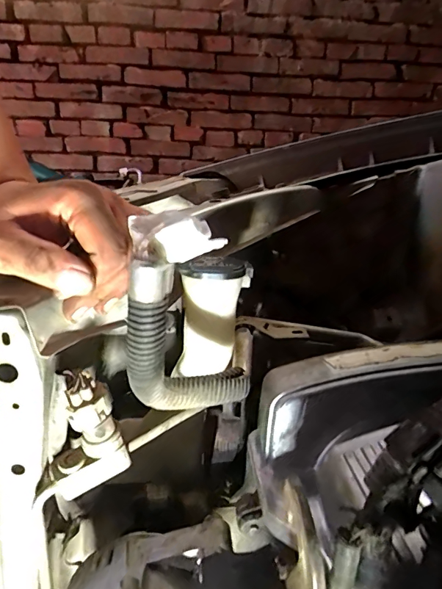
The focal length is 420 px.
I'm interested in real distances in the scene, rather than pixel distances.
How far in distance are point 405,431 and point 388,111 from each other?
5.670 ft

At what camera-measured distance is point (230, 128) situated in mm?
1664

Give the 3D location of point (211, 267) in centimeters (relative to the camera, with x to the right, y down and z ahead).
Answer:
(-0.8, -2.1, 32.7)

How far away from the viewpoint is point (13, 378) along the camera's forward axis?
269mm

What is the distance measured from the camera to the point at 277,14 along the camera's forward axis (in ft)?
4.797

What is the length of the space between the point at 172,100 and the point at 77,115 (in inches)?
14.40

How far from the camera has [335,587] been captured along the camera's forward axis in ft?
0.456

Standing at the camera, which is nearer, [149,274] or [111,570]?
[149,274]

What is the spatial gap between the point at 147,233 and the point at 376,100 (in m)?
1.689

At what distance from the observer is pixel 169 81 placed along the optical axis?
5.192 ft

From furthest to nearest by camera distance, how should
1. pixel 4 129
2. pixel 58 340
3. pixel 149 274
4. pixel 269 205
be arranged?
1. pixel 269 205
2. pixel 4 129
3. pixel 58 340
4. pixel 149 274

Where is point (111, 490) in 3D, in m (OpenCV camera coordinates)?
(-0.102, 0.182, 0.394)

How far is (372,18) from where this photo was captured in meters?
1.572

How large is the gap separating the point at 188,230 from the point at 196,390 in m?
0.122

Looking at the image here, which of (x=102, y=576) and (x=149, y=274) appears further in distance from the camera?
(x=102, y=576)

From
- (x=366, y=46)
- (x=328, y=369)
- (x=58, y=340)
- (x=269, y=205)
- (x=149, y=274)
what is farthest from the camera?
(x=366, y=46)

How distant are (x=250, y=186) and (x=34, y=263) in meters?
0.330

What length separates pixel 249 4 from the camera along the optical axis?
1471 mm

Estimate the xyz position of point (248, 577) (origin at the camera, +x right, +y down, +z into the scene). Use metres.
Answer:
(0.017, 0.172, 0.258)

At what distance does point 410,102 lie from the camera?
166.3 cm

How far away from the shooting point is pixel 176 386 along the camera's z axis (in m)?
0.277

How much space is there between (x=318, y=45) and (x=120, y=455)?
5.314ft

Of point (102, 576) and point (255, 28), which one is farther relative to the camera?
point (255, 28)
